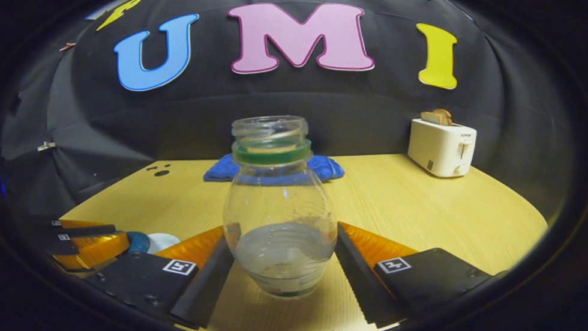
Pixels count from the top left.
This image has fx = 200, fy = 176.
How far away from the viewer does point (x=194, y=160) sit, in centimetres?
63.5 cm
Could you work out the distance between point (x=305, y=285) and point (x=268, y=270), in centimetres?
4.6 cm
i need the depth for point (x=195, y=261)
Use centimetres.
8.4 cm
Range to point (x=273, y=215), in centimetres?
9.2 cm
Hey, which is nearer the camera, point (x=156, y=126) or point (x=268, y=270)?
point (x=268, y=270)
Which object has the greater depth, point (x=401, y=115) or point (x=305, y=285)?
point (x=401, y=115)
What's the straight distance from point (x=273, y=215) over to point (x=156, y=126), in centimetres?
62.9 cm
